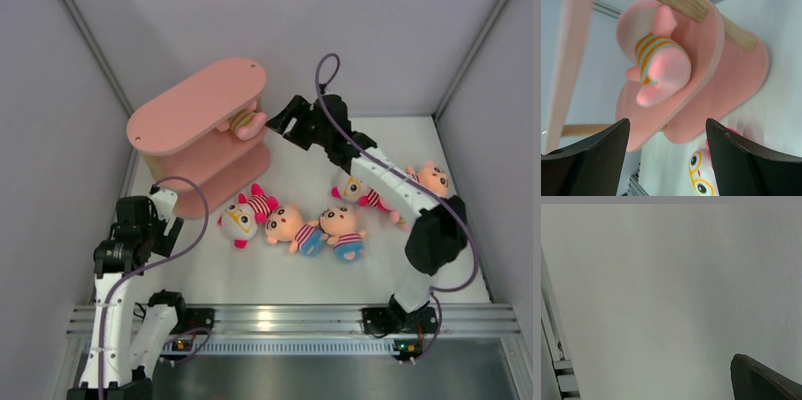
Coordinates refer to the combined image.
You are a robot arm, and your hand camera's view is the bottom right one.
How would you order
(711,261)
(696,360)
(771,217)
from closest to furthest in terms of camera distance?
(771,217) < (711,261) < (696,360)

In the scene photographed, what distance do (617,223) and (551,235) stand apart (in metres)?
0.08

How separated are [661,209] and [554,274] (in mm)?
135

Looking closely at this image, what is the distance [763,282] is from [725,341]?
0.200 feet

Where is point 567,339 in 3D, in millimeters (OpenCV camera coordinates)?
(-114, 41, 366)

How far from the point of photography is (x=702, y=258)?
30.4cm

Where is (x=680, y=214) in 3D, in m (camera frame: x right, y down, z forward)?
(0.007, -0.075, 0.303)

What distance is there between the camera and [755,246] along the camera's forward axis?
11.38 inches

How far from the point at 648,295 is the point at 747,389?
20.6cm

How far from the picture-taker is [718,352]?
31.6 centimetres

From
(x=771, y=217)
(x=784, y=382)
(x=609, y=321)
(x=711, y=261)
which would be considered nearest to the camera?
(x=784, y=382)

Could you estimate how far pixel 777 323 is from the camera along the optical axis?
11.61 inches

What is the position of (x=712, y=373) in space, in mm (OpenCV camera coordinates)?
(38, 67, 321)

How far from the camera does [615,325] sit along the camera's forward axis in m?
0.34

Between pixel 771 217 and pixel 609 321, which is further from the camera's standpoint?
pixel 609 321

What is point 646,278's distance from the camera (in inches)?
12.76

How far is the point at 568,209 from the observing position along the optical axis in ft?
1.10

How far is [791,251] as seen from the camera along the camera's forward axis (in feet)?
0.92

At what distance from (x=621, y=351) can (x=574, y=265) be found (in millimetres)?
100

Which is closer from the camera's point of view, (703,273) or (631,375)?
(703,273)

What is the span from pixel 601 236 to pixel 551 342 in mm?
150

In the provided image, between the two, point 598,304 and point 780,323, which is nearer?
point 780,323

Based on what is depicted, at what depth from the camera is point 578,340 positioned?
36.2 cm
